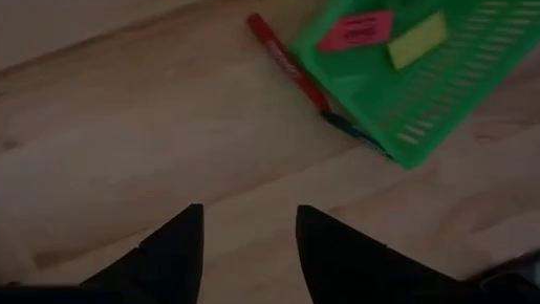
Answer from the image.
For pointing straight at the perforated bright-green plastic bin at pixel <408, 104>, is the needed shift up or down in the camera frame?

up

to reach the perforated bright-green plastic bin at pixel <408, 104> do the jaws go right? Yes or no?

yes

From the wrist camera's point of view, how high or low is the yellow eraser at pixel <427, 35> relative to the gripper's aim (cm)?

6.0 centimeters up

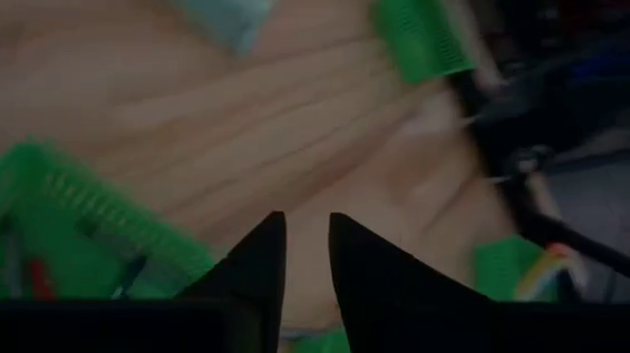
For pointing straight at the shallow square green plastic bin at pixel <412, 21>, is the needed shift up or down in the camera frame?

up

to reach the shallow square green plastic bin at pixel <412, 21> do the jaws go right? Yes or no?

yes

